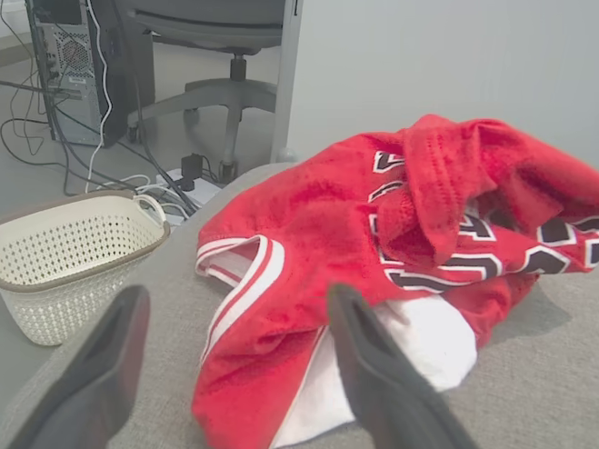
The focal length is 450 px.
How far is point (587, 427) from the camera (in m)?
0.224
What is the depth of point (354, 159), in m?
0.284
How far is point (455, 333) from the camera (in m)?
0.216
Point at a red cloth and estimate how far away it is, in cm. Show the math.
Position in the image: (445, 207)
Endpoints: (207, 344), (576, 160)
Size in the image = √((576 − 207)² + (344 − 160)²) = 412 px
Actual size ≈ 20.6 cm
Distance from the camera = focal length × actual size ÷ size in the image = 450 × 20.6 ÷ 412 = 22.5 cm
